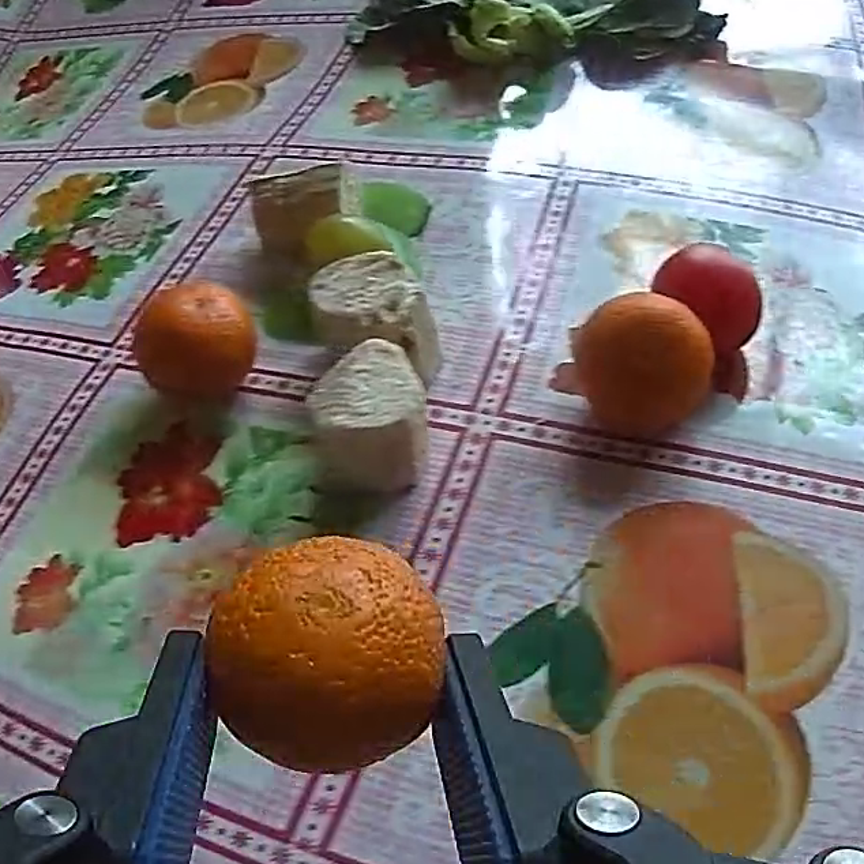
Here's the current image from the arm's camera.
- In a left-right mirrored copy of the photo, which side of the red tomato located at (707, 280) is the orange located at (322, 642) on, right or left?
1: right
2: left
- 1
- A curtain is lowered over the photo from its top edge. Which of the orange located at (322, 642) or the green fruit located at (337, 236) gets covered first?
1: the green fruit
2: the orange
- 1
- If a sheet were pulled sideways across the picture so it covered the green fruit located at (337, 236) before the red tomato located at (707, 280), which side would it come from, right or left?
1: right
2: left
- 2
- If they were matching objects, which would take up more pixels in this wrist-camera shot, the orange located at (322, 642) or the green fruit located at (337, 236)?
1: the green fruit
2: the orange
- 2
